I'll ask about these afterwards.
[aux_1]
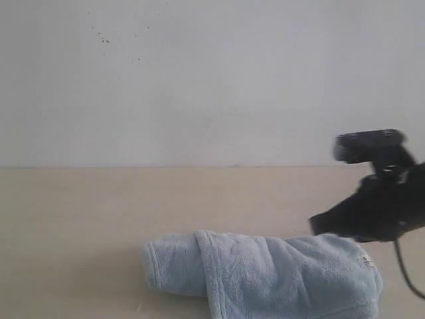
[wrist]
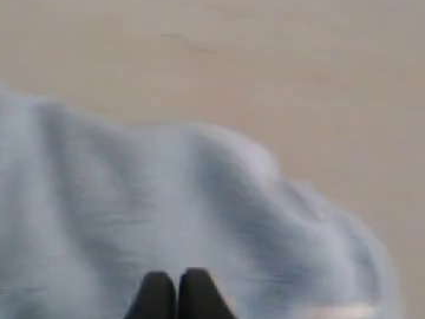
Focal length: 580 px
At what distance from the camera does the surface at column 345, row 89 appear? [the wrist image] About 27.9 cm
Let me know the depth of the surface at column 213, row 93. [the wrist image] About 27.7 cm
